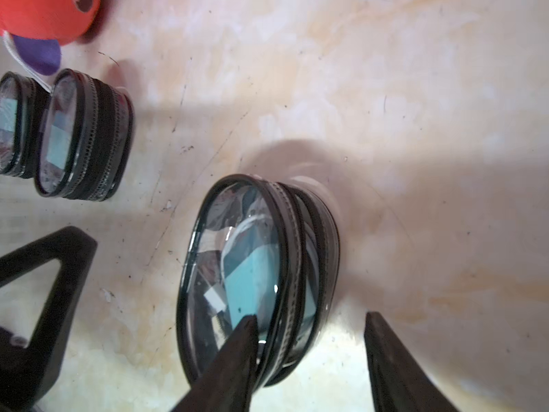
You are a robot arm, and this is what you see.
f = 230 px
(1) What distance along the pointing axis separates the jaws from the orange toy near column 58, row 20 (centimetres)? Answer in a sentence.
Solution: The along-axis distance from the fingertips to the orange toy near column 58, row 20 works out to 18.1 centimetres.
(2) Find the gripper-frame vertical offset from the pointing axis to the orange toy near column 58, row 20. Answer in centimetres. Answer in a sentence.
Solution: The TCP, moving up or down in the gripper's own frame to center on the orange toy near column 58, row 20, needs to go 13.0 centimetres up.
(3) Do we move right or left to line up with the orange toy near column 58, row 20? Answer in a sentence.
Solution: Measured against the claw, the orange toy near column 58, row 20 lies left.
